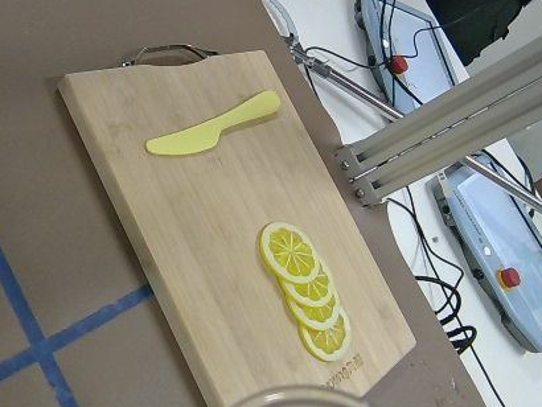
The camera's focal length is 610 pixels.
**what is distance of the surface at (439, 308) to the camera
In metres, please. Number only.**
0.759

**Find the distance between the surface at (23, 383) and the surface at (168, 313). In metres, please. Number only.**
0.110

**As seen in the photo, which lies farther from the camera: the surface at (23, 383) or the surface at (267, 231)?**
surface at (267, 231)

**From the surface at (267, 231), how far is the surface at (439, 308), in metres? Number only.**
0.335

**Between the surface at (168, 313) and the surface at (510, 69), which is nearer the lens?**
surface at (168, 313)

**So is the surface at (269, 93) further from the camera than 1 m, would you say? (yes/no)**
No.

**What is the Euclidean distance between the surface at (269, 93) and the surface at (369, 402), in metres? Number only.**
0.295

